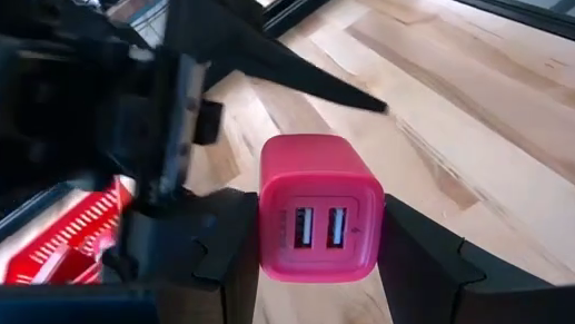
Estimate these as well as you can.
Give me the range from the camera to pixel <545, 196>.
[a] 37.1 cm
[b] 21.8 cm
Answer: [b]
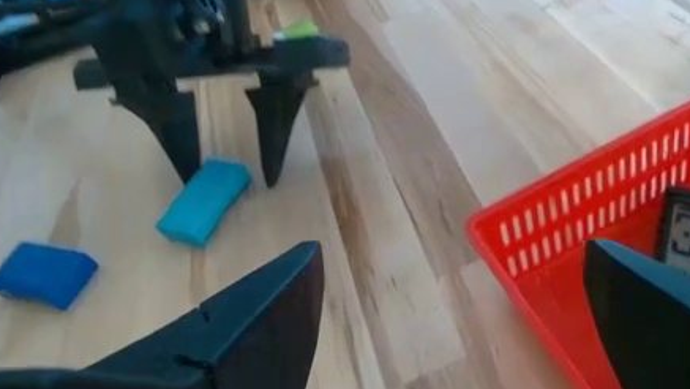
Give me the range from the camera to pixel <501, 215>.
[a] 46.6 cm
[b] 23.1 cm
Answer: [b]
